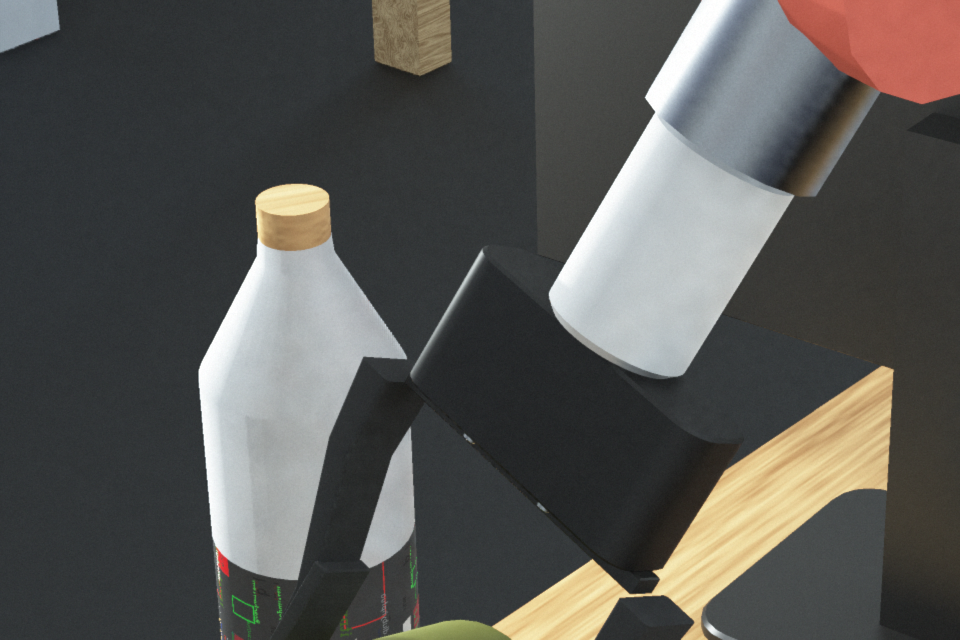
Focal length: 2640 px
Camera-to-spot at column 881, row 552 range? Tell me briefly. 4.5 feet, roughly.
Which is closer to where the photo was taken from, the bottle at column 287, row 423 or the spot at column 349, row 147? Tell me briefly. Looks like the bottle at column 287, row 423.
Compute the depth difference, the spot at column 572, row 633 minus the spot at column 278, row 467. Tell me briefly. About 0.8 feet.
